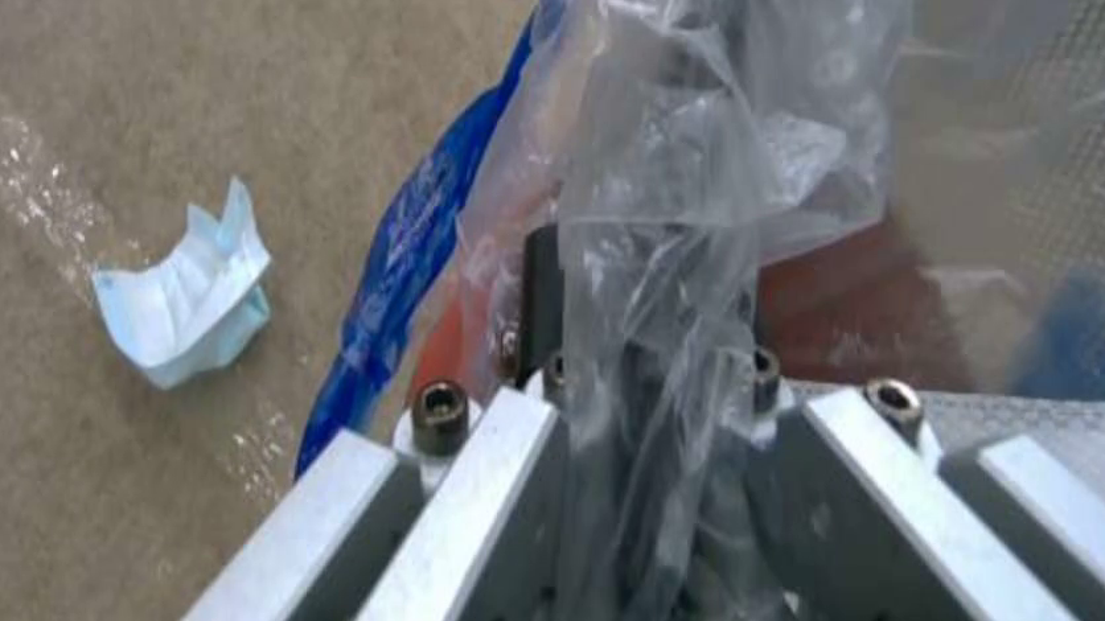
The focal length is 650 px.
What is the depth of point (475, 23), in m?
0.717
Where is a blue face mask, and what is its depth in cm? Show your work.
Pixel: (184, 313)
Edge pixels: (171, 252), (240, 351)
Apparent span = sqrt((240 - 171)**2 + (351 - 252)**2) = 121 px
Real span ~ 7.8 cm
Distance from the camera = focal length * real span / apparent span = 650 * 7.8 / 121 = 41.9 cm
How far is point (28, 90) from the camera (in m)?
0.454
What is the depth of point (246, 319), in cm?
42.0
